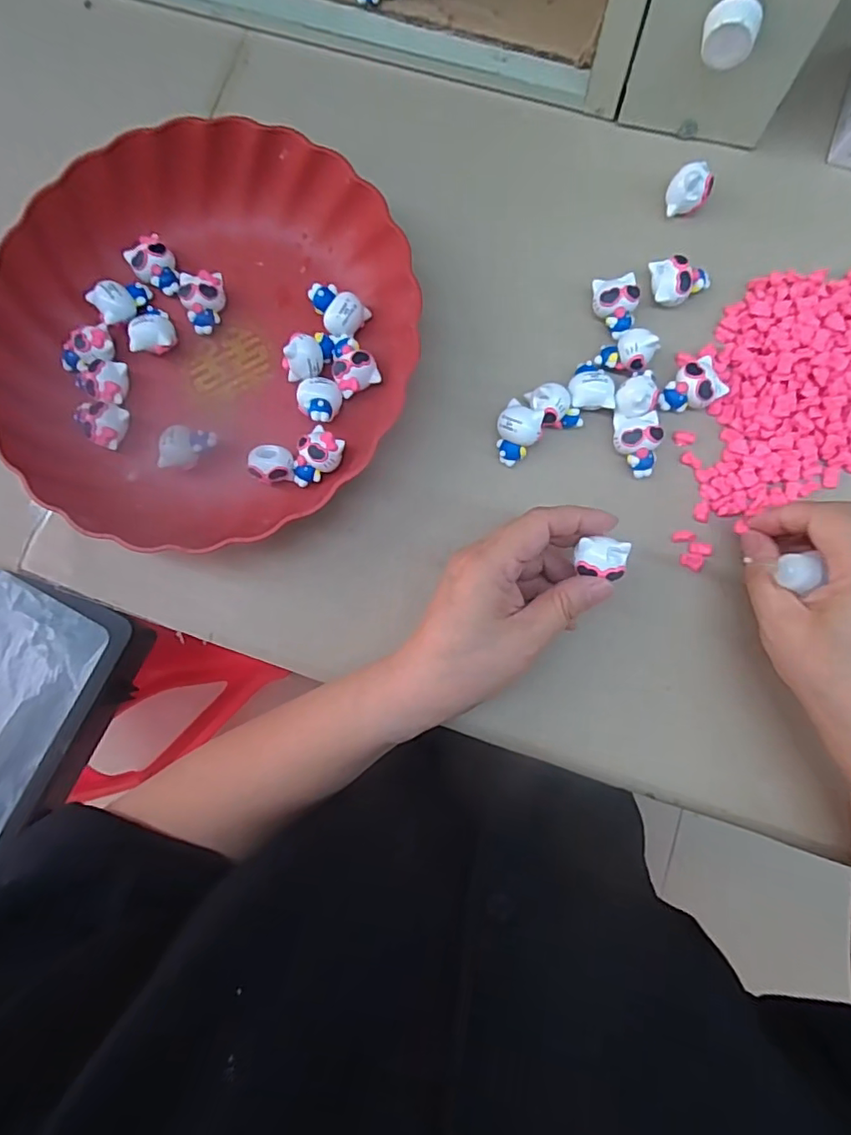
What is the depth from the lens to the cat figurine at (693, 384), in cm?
32.0
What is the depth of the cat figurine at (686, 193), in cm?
32.7
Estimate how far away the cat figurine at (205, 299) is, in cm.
34.4
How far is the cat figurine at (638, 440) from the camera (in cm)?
31.9
